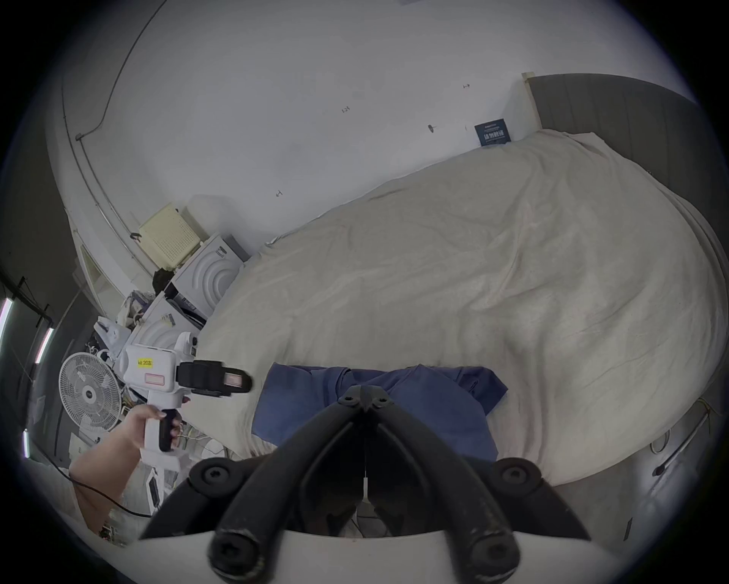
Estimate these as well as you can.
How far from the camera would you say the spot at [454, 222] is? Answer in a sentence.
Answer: I'd say 47.5 centimeters.
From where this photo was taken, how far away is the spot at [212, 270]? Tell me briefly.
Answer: 127.0 centimeters, roughly.
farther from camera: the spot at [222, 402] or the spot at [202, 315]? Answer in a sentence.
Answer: The spot at [202, 315] is the more distant one.
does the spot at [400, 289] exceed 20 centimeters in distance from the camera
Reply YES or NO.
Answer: YES.
